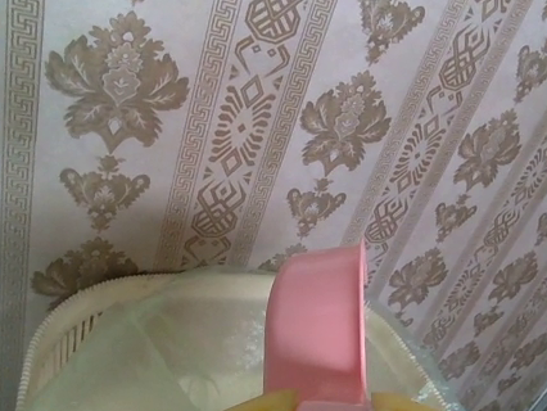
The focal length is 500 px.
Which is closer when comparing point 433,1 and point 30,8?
point 30,8

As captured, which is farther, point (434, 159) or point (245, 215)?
point (434, 159)

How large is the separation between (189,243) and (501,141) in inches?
10.17

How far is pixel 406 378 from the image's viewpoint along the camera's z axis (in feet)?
1.12

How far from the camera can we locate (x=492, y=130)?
38.3cm

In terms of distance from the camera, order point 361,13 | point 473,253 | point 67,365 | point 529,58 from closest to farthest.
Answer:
point 67,365 → point 361,13 → point 529,58 → point 473,253

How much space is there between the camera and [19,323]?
331 mm

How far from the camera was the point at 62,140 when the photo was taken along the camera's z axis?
277 millimetres

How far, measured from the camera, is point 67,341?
284 millimetres

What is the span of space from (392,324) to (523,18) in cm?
23.8

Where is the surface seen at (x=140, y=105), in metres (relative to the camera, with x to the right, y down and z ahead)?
(-0.071, -0.053, 0.281)

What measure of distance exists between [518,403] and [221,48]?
0.73 m

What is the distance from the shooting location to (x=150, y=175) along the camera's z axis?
1.004ft

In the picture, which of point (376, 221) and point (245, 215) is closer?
point (245, 215)

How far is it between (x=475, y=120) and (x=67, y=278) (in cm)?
30.8

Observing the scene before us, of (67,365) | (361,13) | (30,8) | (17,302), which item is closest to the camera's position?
(30,8)

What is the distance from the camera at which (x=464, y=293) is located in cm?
50.1

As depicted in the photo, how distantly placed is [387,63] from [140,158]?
0.533 feet

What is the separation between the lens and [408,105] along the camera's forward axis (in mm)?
343

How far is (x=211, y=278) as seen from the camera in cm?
35.2

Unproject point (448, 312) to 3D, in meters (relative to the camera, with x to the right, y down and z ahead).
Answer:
(0.186, 0.114, 0.511)

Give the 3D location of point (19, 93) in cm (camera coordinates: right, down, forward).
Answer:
(-12.2, -5.4, 25.8)

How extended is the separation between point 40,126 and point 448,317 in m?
0.42
